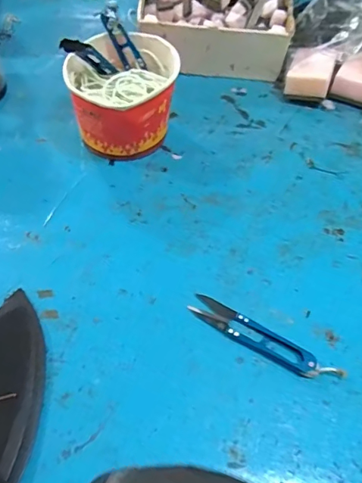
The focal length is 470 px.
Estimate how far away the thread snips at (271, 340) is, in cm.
37.4
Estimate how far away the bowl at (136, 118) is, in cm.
49.9
